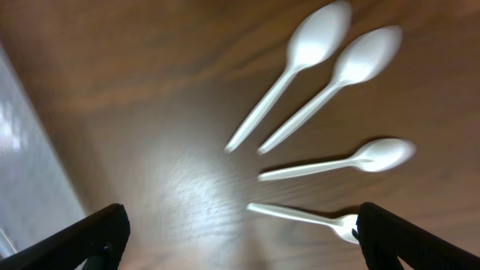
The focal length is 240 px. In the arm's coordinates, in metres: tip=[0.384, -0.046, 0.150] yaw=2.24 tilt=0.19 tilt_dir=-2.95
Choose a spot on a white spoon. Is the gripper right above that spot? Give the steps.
White spoon: pixel (365, 57)
Spot straight below the gripper: (224, 129)
Gap right in the picture ~ 0.134 m
Gap up in the picture ~ 0.071 m
Picture right, in the arm's axes = (cos(yaw), sin(yaw)) = (cos(2.24), sin(2.24)) = (-0.620, 0.784)
Picture up, in the arm's axes = (-sin(yaw), cos(yaw)) = (-0.784, -0.620)
Move = gap right * picture right + gap up * picture up = 0.134 * (-0.620, 0.784) + 0.071 * (-0.784, -0.620) = (-0.139, 0.061) m
Goal = tip + move = (0.384, -0.046) + (-0.139, 0.061) = (0.245, 0.015) m
Length of the move = sqrt((-0.139)**2 + 0.061**2) = 0.152 m
Lined up (within 0.02 m)? 0.152 >= 0.02, so no
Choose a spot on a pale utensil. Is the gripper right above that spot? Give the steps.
Pale utensil: pixel (384, 153)
Spot straight below the gripper: (224, 129)
Gap right in the picture ~ 0.174 m
Gap up in the picture ~ -0.029 m
Picture right, in the arm's axes = (cos(yaw), sin(yaw)) = (cos(2.24), sin(2.24)) = (-0.620, 0.784)
Picture up, in the arm's axes = (-sin(yaw), cos(yaw)) = (-0.784, -0.620)
Move = gap right * picture right + gap up * picture up = 0.174 * (-0.620, 0.784) + (-0.029) * (-0.784, -0.620) = (-0.085, 0.154) m
Goal = tip + move = (0.384, -0.046) + (-0.085, 0.154) = (0.299, 0.108) m
Length of the move = sqrt((-0.085)**2 + 0.154**2) = 0.176 m
Lined up (within 0.02 m)? 0.176 >= 0.02, so no
